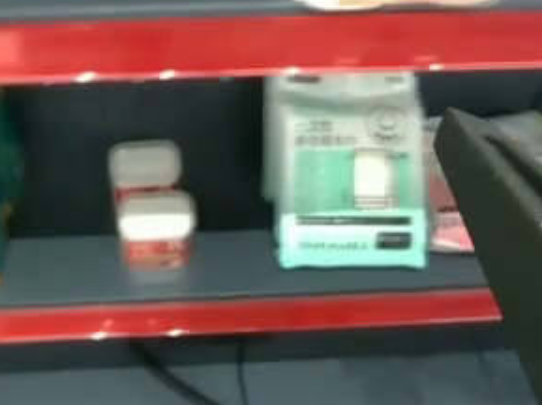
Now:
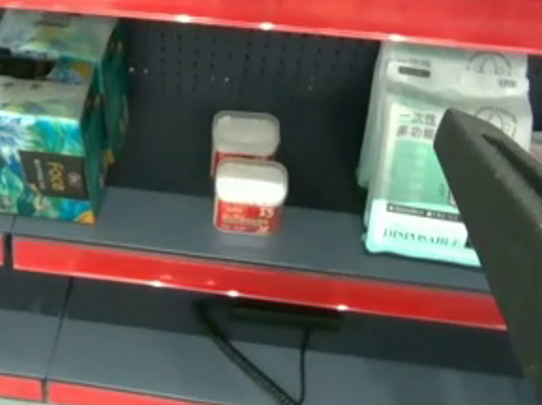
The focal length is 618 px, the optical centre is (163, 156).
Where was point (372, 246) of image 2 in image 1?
[287, 262]
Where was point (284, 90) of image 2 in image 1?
[179, 110]
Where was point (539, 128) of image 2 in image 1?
[429, 116]
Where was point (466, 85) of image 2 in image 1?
[355, 86]
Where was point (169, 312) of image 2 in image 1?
[100, 349]
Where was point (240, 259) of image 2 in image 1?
[157, 297]
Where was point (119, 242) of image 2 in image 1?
[27, 301]
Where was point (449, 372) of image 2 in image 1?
[381, 359]
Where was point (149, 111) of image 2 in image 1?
[44, 151]
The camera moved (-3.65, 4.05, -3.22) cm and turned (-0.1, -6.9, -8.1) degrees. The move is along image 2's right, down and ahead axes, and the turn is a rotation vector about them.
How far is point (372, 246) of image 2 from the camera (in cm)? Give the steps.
Match in image 1: (287, 262)
Lens distortion: small
Without the rotation = (287, 262) rotated by (0.1, 6.9, 8.1) degrees = (350, 286)
Parallax in y = 286 - 246 = 40 px
Pixels from centre = 286 - 156 = 130 px
Depth = (focal length * move down - pixels from centre * move ahead) / parallax = (618 * 4.05 - 130 * (-3.22)) / 40 = (2502.9 - (-418.6)) / 40 = 2921.5 / 40 = 73.0 cm
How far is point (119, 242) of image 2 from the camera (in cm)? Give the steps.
Match in image 1: (27, 301)
Lens distortion: small
Without the rotation = (27, 301) rotated by (0.1, 6.9, 8.1) degrees = (85, 282)
Parallax in y = 282 - 242 = 40 px
Pixels from centre = 282 - 156 = 126 px
Depth = (focal length * move down - pixels from centre * move ahead) / parallax = (618 * 4.05 - 126 * (-3.22)) / 40 = (2502.9 - (-405.72)) / 40 = 2908.62 / 40 = 72.7 cm
